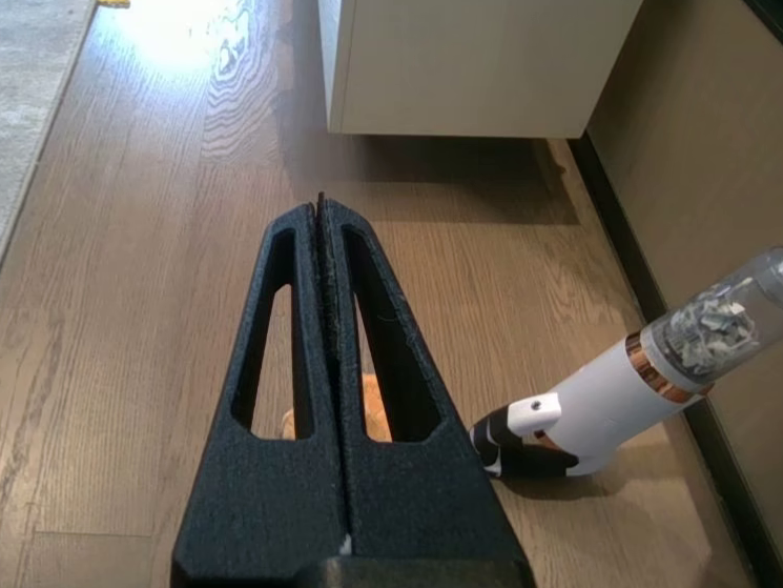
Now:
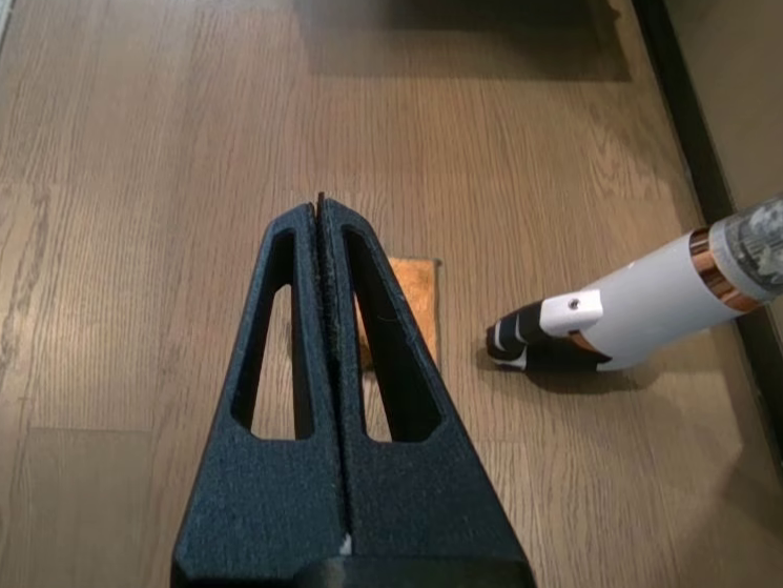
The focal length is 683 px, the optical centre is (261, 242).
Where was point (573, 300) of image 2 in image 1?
[535, 402]
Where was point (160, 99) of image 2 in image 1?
[166, 238]
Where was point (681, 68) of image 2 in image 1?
[620, 212]
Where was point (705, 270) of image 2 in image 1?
[642, 368]
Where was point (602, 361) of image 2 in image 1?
[570, 464]
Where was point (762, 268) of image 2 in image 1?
[685, 361]
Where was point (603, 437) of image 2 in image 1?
[578, 540]
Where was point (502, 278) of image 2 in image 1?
[476, 392]
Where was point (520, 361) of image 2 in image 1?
[496, 466]
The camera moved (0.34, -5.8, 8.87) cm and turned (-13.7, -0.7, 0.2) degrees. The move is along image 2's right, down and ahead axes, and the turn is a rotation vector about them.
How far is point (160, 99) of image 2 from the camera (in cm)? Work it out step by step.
Same point in image 1: (166, 238)
Lens distortion: small
With the camera's turn undone = (166, 238) rotated by (13.7, 0.7, -0.2) degrees = (171, 72)
Parallax in y = 72 - 99 = -27 px
Pixels from centre = 72 - 242 = -170 px
Depth = (focal length × move down - pixels from centre × move ahead) / parallax = (683 × (-5.8) - (-170) × 8.87) / (-27) = (-3961.4 - (-1507.9)) / (-27) = -2453.5 / (-27) = 90.9 cm
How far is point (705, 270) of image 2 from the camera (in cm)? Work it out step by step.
Same point in image 1: (642, 368)
Lens distortion: small
With the camera's turn undone = (642, 368) rotated by (13.7, 0.7, -0.2) degrees = (647, 202)
Parallax in y = 202 - 270 = -68 px
Pixels from centre = 202 - 242 = -40 px
Depth = (focal length × move down - pixels from centre × move ahead) / parallax = (683 × (-5.8) - (-40) × 8.87) / (-68) = (-3961.4 - (-354.8)) / (-68) = -3606.6 / (-68) = 53.0 cm
